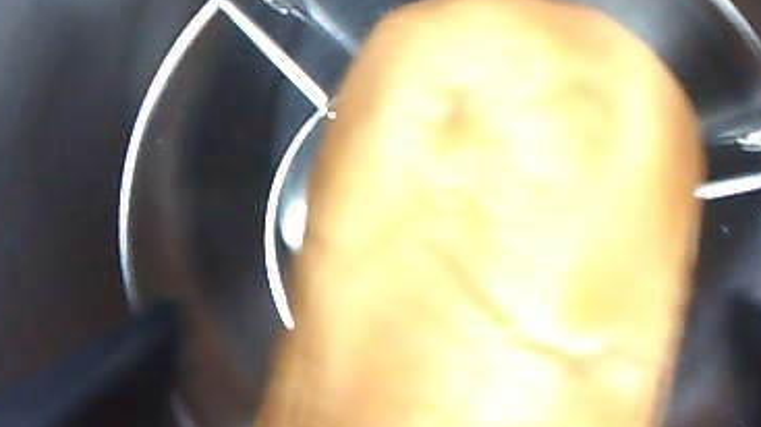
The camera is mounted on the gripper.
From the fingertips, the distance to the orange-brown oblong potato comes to 22 millimeters.
